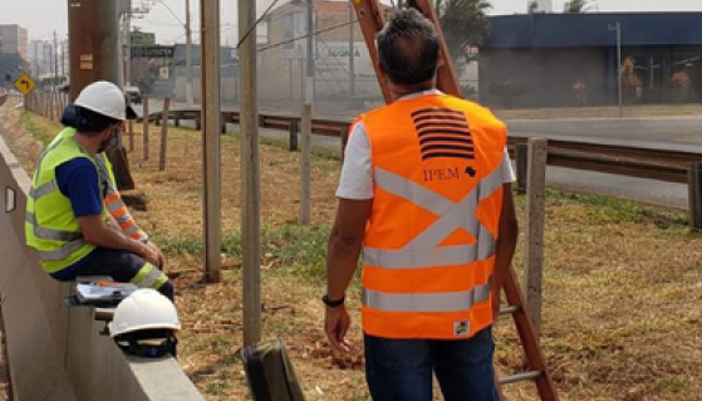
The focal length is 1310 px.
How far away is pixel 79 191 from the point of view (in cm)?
621

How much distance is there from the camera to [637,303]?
30.8ft

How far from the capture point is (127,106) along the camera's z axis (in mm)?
6593

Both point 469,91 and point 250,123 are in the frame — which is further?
point 469,91

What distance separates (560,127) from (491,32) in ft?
95.4

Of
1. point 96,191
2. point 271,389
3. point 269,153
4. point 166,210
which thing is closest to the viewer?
point 271,389

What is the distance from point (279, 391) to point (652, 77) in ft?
237

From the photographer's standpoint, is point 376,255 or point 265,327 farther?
point 265,327

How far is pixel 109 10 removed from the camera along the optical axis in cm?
1357

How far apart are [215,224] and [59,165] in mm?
4470

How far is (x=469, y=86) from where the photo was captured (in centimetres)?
6903

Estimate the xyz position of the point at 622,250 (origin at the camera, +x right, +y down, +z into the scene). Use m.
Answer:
(2.47, 0.46, 12.08)

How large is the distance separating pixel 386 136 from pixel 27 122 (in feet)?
157

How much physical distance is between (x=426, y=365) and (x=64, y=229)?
295cm

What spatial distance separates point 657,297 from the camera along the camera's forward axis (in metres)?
9.60

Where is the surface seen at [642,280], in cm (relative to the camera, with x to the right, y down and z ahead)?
(228, 63, 1040)

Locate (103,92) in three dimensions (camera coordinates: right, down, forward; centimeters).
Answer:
(-120, -52, 631)

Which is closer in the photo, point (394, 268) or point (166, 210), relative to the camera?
point (394, 268)

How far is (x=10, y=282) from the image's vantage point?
10.4 m

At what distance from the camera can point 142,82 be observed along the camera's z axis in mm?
75484

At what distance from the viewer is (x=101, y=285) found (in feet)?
19.7

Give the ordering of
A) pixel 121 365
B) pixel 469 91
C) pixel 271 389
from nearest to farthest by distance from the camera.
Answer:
1. pixel 271 389
2. pixel 121 365
3. pixel 469 91

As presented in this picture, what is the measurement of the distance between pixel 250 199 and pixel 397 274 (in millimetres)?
4085
